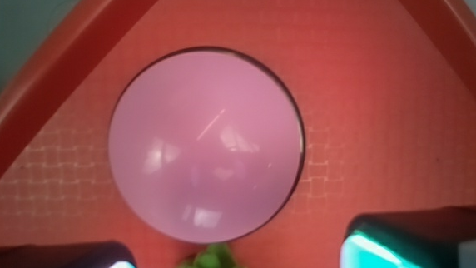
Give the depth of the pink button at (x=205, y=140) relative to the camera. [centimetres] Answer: 9.9 cm
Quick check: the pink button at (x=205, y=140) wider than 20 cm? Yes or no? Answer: no
